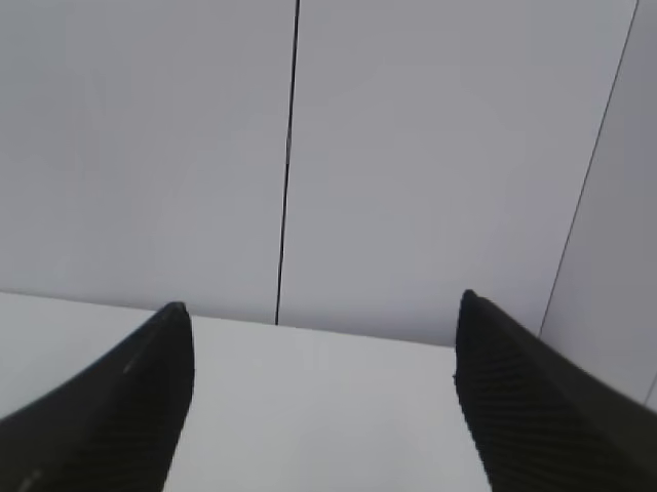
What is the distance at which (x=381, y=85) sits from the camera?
574 millimetres

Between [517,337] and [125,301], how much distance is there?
2.392 ft

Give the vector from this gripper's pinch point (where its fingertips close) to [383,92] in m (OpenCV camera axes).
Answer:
(0.061, -0.180, 0.457)

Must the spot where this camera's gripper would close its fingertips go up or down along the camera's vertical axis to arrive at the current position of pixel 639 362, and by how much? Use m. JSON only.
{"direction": "down", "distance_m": 0.111}

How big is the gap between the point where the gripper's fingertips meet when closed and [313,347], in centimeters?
58.0

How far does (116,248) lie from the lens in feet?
2.282

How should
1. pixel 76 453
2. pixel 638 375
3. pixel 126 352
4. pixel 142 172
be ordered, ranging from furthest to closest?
pixel 142 172 → pixel 638 375 → pixel 126 352 → pixel 76 453

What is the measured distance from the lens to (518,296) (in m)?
0.701

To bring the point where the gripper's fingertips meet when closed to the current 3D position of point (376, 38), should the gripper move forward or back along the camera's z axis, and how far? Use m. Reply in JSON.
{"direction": "forward", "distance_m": 0.430}

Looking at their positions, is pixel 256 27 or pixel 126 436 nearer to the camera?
pixel 126 436

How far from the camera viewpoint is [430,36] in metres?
0.550

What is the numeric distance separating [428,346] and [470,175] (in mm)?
251

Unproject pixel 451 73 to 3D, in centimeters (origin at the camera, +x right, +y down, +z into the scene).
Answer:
(13.5, -17.3, 56.7)

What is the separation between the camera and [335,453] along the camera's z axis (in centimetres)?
52.9

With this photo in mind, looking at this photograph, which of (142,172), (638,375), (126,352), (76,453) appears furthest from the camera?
(142,172)

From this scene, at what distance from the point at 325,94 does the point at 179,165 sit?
20.4cm

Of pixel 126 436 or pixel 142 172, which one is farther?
pixel 142 172

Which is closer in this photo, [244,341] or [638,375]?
[638,375]

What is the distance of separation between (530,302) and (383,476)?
0.331 m

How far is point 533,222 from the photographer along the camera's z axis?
25.42 inches

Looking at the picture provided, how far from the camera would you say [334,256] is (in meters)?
0.683

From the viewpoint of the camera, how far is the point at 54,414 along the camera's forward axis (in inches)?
2.90

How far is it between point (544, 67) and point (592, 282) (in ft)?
0.832

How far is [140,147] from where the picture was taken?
61.8 cm

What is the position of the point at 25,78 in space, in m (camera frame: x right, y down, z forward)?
(-0.351, -0.171, 0.583)

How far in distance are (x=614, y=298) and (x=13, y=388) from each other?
2.205ft

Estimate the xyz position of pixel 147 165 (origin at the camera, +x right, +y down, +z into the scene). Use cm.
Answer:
(-22.9, -7.7, 63.1)
